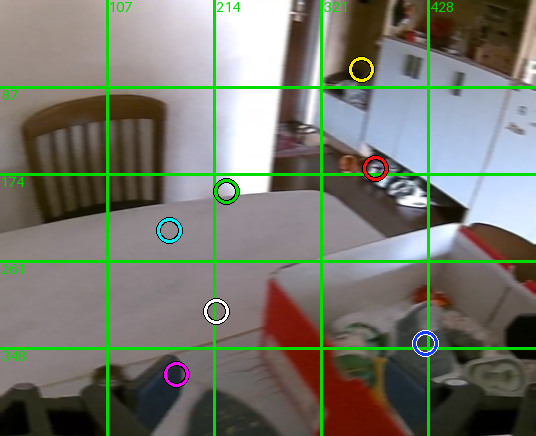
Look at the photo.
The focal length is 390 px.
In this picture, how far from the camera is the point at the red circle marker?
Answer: About 2.594 meters
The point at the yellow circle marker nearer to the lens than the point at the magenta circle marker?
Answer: No
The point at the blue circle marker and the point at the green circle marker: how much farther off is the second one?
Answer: About 1.156 meters
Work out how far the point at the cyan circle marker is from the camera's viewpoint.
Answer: About 0.563 meters
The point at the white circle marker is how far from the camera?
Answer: About 0.436 meters
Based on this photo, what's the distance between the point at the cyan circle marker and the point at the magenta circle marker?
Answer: About 0.453 meters
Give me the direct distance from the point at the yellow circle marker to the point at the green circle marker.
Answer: About 2.127 meters
